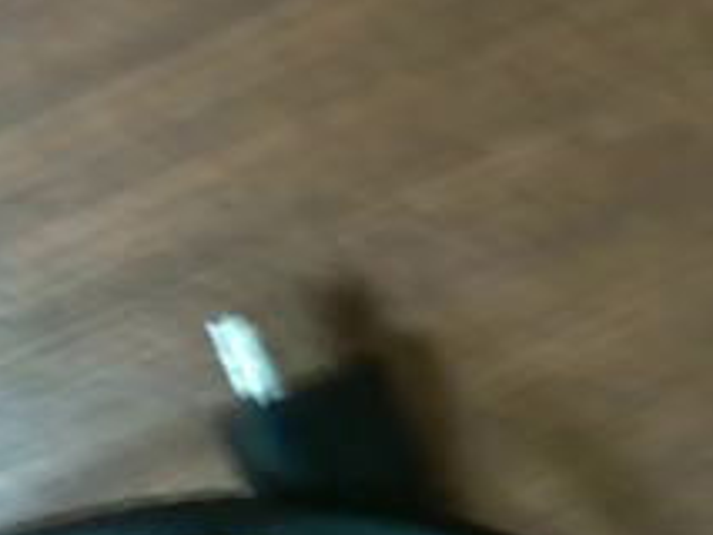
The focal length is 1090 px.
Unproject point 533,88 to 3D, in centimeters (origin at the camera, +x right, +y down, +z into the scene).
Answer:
(2.2, -2.2, 13.4)

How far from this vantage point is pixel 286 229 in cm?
13.9

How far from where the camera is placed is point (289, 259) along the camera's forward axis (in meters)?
0.14

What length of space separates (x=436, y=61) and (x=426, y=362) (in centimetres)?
3.8

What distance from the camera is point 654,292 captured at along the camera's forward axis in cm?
13.2

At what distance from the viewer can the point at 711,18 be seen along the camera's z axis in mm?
131

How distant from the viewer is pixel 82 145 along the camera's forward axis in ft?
0.47

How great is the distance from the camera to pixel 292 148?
139 mm

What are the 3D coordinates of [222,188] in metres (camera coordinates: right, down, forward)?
(-0.017, -0.010, 0.140)

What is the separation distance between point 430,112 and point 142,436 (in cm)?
5.6

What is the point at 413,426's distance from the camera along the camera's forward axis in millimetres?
137

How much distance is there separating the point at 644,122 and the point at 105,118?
2.67 inches

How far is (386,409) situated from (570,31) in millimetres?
52

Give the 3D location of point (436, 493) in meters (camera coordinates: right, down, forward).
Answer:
(0.010, 0.029, 0.136)

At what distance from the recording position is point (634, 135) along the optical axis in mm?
133

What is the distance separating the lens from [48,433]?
0.470 feet

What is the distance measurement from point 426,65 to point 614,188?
0.03m

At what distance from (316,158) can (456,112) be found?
0.73 inches
